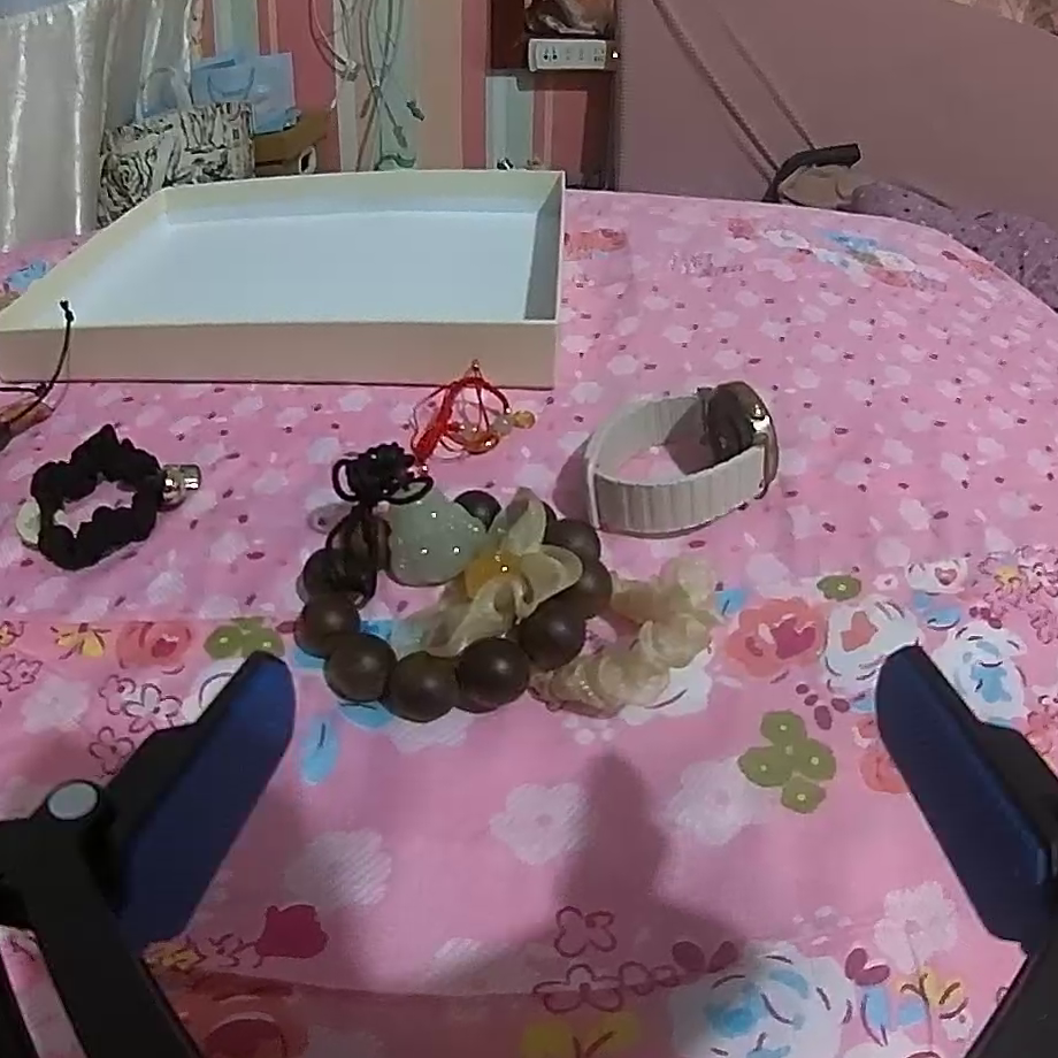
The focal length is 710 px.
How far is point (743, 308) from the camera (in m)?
0.384
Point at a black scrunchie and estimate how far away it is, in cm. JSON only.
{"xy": [104, 460], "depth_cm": 24.6}
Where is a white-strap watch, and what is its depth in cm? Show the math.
Position in the image: (729, 419)
Edges: (585, 482), (776, 442)
Size in the image = √((776 - 585)² + (482 - 442)²) = 195 px
Real size ≈ 7.0 cm
Depth = focal length · real size / size in the image = 710 · 7.0 / 195 = 25.5 cm
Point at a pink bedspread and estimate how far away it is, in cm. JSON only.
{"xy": [684, 943], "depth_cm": 13.4}
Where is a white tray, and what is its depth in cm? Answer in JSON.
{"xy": [359, 278], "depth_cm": 40.8}
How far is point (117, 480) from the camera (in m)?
0.248
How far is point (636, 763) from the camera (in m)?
0.176
